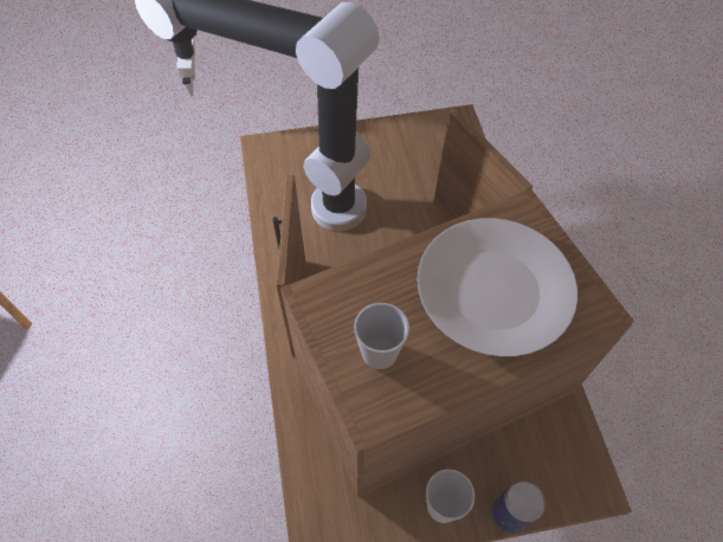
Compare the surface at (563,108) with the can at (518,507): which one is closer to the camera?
the can at (518,507)
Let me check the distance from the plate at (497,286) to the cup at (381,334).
approximately 0.7 ft
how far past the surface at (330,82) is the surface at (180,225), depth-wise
approximately 4.0 ft
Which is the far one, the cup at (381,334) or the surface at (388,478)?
the surface at (388,478)
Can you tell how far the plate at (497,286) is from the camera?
approximately 3.4 ft
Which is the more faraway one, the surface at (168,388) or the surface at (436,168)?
the surface at (168,388)
